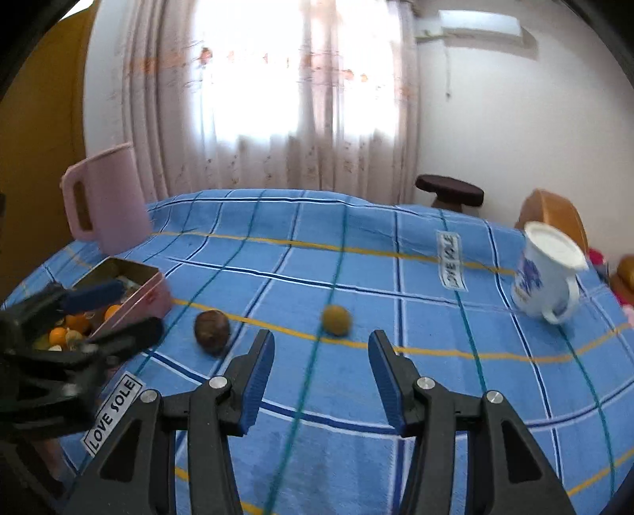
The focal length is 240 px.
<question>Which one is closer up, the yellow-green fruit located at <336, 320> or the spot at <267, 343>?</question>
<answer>spot at <267, 343></answer>
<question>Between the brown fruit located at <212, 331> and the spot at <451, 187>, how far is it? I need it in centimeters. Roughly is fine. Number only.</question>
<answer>194</answer>
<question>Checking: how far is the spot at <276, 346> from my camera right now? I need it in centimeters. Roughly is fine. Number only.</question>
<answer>21</answer>
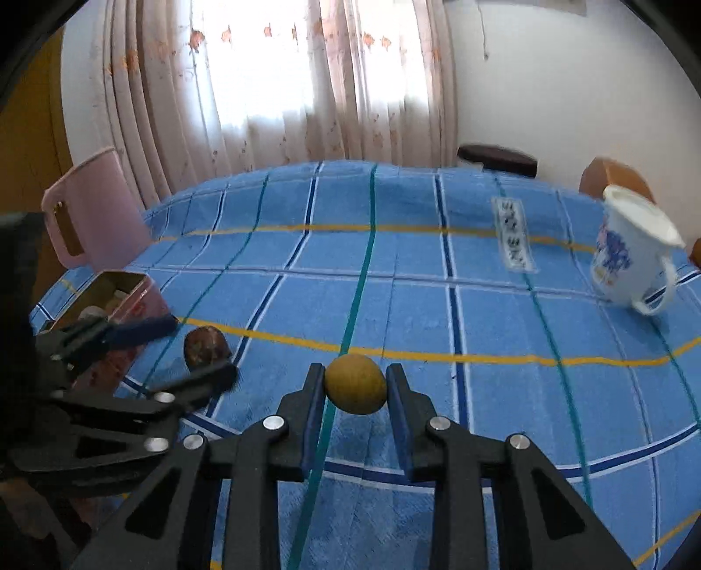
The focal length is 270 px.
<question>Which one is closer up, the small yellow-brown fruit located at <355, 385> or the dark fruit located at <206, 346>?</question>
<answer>small yellow-brown fruit</answer>
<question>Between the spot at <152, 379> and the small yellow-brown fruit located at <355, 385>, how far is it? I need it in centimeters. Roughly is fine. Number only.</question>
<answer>18</answer>
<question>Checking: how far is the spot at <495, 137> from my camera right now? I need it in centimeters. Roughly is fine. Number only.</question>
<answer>171</answer>
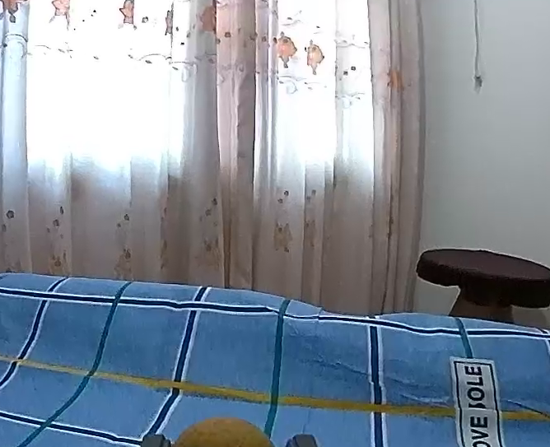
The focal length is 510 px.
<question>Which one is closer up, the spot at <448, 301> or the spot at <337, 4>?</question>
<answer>spot at <337, 4></answer>
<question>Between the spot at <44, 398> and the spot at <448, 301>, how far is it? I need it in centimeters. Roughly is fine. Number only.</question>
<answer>222</answer>
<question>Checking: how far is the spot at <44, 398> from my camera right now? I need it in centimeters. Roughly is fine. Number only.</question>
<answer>35</answer>
